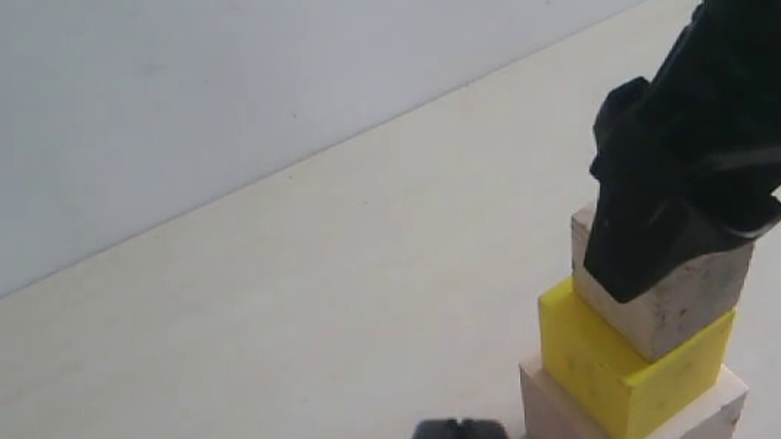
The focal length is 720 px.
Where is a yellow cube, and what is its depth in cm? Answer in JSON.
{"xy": [629, 394], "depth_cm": 29.5}
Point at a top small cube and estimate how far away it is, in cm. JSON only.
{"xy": [702, 290], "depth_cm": 27.2}
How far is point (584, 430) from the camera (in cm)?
34.3
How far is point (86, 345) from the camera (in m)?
0.51
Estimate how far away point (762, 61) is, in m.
0.17
